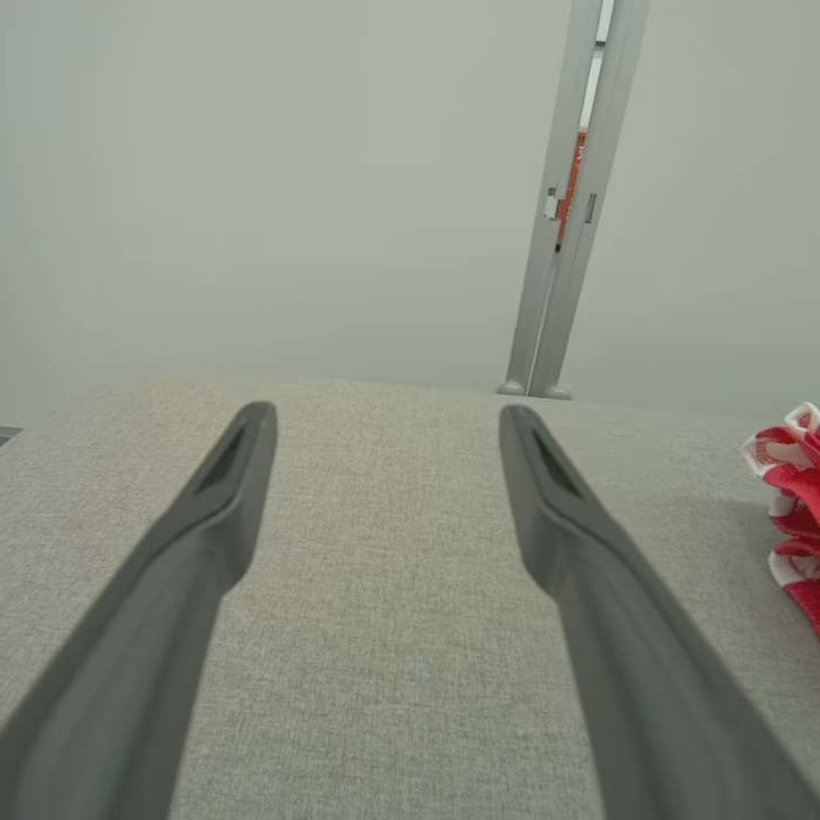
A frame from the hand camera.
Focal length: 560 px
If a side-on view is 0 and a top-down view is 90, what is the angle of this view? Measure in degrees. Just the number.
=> 30
